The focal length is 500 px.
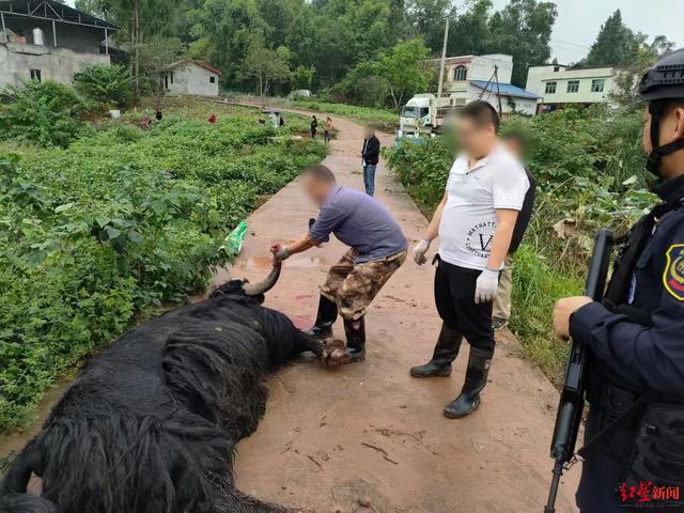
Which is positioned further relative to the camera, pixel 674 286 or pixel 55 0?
pixel 55 0

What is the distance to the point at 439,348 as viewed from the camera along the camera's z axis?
136 inches

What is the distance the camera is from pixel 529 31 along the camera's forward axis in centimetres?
7006

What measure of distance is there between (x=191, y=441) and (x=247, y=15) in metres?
58.7

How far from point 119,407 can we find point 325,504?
3.42ft

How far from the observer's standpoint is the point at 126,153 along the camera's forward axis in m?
14.8

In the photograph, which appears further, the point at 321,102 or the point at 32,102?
the point at 321,102

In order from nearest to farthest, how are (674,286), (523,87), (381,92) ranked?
(674,286)
(381,92)
(523,87)

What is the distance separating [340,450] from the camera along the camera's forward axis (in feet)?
8.92

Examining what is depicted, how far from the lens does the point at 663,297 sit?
1.25m

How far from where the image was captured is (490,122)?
8.86 feet

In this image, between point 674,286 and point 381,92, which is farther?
point 381,92

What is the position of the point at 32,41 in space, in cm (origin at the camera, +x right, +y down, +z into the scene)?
(-2083, -1450, 3381)

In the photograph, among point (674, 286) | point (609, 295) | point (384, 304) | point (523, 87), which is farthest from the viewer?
point (523, 87)

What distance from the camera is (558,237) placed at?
255 inches

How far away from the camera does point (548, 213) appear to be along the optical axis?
23.0 ft

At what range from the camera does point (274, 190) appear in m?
10.9

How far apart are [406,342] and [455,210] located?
1.55 meters

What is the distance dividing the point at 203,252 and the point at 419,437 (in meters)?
2.55

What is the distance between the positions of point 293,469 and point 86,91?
3511 centimetres

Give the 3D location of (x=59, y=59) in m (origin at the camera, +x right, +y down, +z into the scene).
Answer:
(-18.43, -12.86, 32.75)

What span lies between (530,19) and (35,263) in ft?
260

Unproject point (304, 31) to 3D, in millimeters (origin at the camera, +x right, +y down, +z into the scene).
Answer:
(-4290, -25437, 56781)
